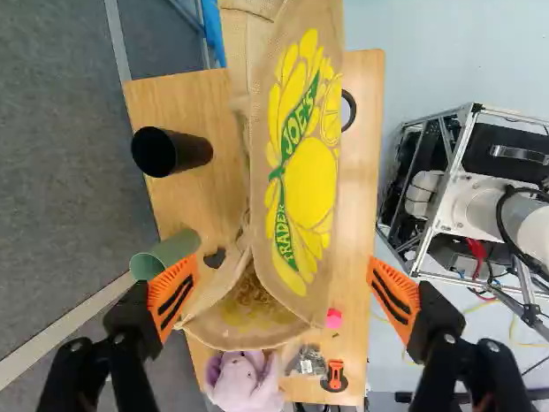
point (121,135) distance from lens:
58 cm
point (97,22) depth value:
52 cm
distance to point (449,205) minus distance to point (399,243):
-25 cm
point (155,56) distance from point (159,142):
47 cm
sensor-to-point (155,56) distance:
72 cm
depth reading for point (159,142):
45 cm
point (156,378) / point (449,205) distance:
105 cm
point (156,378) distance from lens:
65 cm
